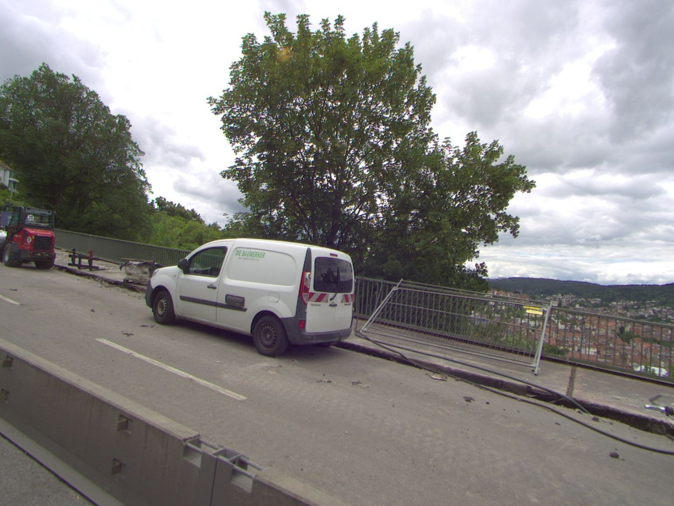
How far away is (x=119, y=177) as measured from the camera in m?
36.2

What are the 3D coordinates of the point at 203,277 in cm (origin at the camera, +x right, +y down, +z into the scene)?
(-238, 41, 735)

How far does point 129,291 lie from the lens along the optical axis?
11.8 m

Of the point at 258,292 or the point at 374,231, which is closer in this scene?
the point at 258,292

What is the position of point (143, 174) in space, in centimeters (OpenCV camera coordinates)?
(-1866, -722, 4008)

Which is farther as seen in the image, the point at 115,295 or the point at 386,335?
the point at 115,295

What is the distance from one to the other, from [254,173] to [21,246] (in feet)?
27.1

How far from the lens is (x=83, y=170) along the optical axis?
124ft

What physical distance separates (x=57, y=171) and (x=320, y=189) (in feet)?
94.5

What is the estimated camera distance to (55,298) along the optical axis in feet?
30.1

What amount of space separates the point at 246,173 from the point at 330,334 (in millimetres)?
8882

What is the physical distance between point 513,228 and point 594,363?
648cm

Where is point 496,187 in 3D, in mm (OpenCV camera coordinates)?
(4428, -1733, 11600)

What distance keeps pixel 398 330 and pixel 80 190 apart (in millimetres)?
36910

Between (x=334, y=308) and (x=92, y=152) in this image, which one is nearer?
(x=334, y=308)

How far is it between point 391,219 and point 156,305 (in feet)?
30.1

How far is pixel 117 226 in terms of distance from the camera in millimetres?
40785

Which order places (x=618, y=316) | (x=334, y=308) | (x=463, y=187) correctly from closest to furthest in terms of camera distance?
(x=334, y=308)
(x=618, y=316)
(x=463, y=187)

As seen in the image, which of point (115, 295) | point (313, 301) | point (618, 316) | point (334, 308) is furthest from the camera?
point (115, 295)

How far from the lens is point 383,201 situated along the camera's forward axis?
16037 millimetres

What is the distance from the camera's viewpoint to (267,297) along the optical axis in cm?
651

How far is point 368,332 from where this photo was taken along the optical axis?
877cm

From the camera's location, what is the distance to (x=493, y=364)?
7531mm
